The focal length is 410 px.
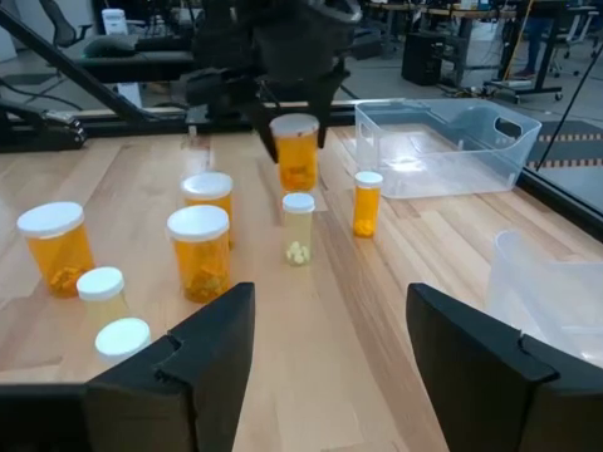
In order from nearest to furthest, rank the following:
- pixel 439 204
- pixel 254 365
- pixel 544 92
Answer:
pixel 254 365
pixel 439 204
pixel 544 92

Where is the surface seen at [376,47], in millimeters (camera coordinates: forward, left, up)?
(372, -68, 164)

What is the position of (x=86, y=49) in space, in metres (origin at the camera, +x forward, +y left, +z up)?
(1.004, 0.537, 0.440)

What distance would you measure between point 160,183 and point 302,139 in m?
0.235

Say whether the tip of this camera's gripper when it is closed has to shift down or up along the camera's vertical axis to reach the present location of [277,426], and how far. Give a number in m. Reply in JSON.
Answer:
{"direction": "down", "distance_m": 0.099}

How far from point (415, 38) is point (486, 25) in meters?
0.693

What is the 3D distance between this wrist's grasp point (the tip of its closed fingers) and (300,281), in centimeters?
24.6

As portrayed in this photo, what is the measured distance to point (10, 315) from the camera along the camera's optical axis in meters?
0.314

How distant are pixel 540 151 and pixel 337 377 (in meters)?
3.442

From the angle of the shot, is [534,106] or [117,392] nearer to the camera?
[117,392]

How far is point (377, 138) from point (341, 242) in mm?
152

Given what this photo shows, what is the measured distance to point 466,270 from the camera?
37.0cm

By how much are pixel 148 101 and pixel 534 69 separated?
182.98 inches

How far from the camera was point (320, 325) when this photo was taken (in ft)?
1.013

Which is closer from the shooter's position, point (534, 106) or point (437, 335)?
point (437, 335)

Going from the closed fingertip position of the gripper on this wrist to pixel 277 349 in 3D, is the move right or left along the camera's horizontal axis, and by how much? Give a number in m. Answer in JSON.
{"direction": "left", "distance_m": 0.027}

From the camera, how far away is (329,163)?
590 mm

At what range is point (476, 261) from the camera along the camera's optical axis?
1.253 ft

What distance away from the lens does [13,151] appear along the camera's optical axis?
62.2 centimetres

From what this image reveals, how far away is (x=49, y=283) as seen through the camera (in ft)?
1.082

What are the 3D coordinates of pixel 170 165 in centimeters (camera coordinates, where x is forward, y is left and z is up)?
(58.1, 18.8, 8.7)

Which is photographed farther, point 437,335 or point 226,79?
point 226,79

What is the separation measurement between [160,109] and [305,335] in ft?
1.939

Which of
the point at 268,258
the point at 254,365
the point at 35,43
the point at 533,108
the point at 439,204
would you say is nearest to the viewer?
the point at 254,365

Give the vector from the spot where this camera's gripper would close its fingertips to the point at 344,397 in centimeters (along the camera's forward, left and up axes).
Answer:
(14.6, -1.7, -8.9)

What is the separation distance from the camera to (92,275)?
255mm

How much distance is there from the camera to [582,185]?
2.621 m
